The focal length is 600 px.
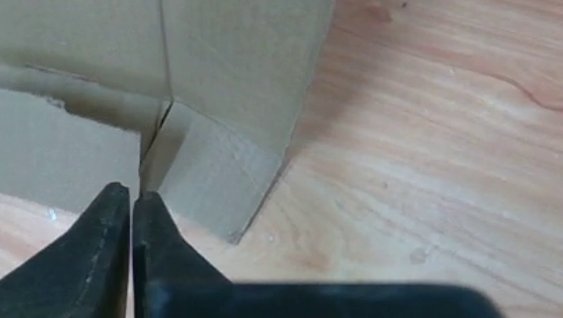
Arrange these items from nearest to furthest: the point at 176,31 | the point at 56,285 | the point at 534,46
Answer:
the point at 56,285 → the point at 176,31 → the point at 534,46

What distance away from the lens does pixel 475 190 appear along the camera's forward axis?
21.6 centimetres

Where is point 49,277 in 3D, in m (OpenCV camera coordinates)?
(-0.034, 0.018, 0.084)

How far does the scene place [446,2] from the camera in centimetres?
21.4

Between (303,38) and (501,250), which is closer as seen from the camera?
(303,38)

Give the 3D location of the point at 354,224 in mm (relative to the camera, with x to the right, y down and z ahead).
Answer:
(24, 23, 220)

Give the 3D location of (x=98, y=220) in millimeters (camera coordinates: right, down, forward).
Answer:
(-36, 12, 112)

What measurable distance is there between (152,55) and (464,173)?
0.112 m

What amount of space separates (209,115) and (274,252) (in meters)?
0.056

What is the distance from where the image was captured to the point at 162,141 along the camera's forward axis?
0.742 ft

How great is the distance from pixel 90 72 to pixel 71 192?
4.7 centimetres

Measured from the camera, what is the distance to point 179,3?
0.159 meters

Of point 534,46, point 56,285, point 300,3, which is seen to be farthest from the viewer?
point 534,46

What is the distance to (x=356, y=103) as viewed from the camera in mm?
218

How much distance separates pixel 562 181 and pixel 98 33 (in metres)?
0.158

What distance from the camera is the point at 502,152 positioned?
0.215 m

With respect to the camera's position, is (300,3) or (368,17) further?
(368,17)

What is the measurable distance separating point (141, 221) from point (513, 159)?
0.471ft

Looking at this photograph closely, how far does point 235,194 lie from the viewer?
0.224 meters

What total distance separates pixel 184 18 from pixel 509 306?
143mm

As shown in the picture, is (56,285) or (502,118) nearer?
(56,285)

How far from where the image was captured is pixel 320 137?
0.723 feet

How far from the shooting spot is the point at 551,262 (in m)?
0.215
